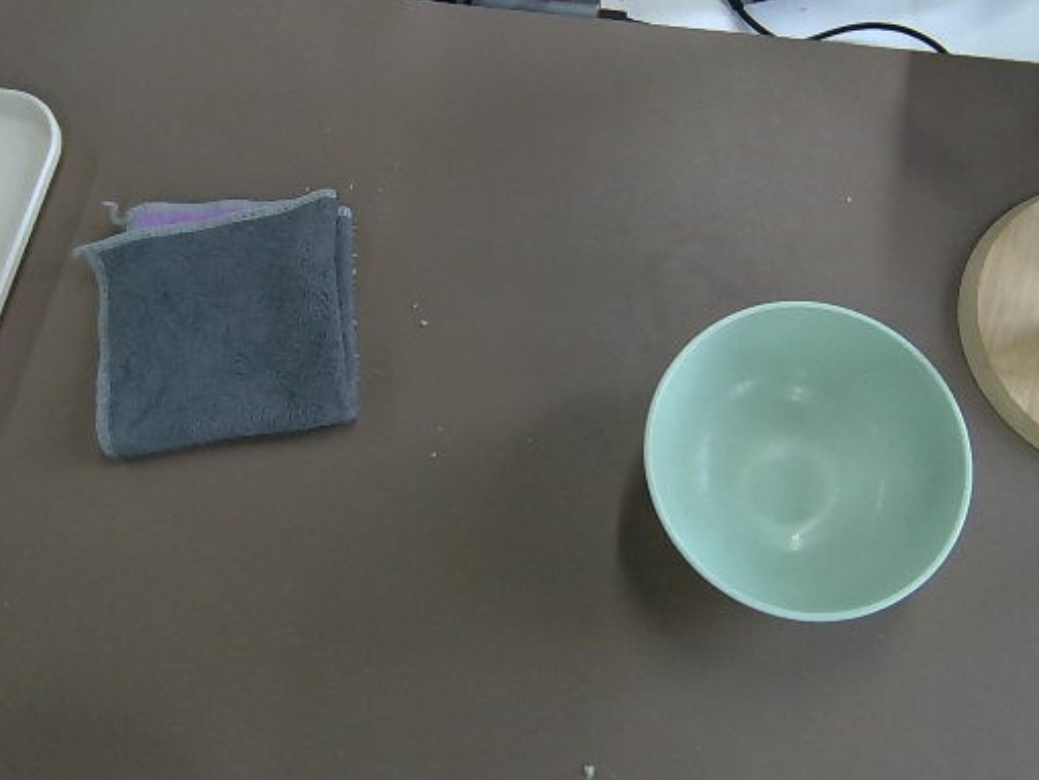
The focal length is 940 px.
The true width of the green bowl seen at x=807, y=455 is 13.2 centimeters.
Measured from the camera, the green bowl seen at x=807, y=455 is 43.3 centimeters away.
